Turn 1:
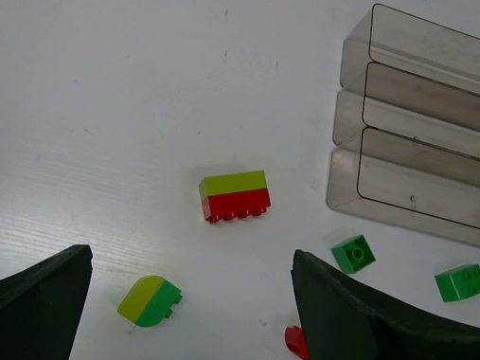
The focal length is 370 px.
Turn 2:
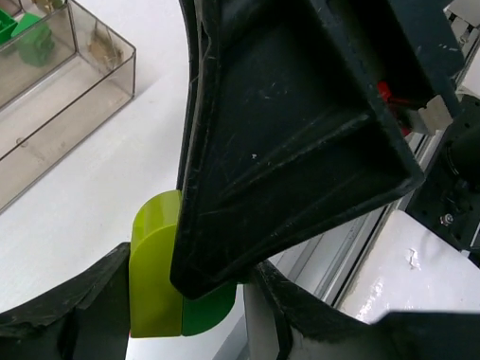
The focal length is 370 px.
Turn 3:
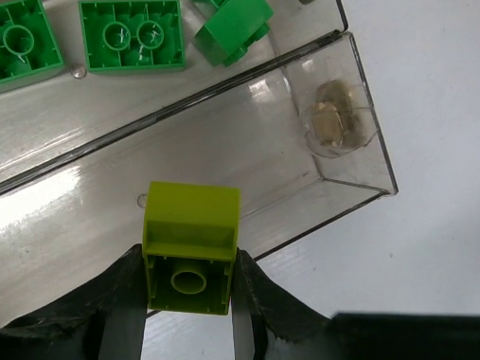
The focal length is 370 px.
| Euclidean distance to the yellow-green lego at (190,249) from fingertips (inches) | 0.9 |
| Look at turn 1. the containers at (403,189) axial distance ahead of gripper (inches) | 9.0 |
